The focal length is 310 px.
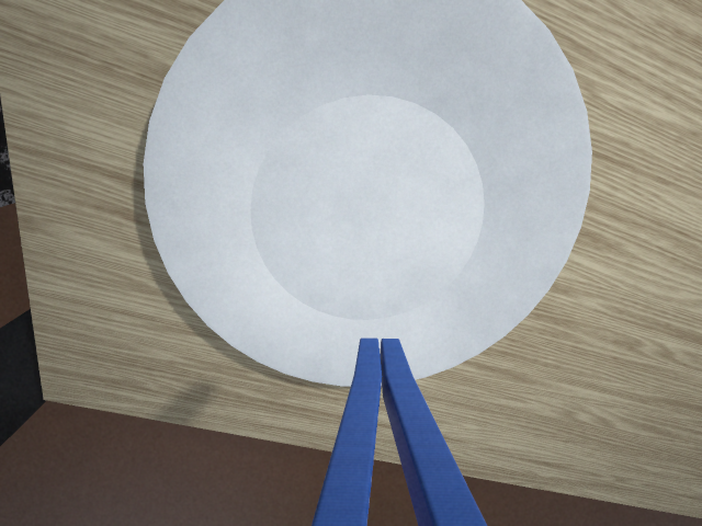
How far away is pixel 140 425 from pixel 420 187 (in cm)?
165.6

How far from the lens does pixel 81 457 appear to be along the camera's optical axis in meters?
1.411

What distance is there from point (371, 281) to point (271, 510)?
1.994 m

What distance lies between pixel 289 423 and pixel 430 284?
190 mm

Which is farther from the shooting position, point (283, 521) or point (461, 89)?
point (283, 521)

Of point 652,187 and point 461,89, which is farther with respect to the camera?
point 652,187

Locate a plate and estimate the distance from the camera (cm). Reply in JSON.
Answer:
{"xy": [366, 176], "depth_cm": 18.5}

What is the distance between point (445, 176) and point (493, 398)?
8.34 inches

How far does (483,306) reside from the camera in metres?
0.220

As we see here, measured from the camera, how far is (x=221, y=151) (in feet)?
0.560

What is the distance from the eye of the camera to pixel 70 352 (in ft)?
0.800

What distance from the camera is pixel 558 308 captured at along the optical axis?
0.780 feet

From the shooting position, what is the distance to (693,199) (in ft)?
0.661

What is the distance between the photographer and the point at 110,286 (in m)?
0.218

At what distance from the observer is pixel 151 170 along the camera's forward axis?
167mm

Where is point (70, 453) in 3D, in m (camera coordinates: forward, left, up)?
(1.395, 1.267, -0.860)

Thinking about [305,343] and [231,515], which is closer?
[305,343]

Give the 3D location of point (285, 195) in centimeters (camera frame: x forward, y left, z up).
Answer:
(18.9, 4.0, 4.1)
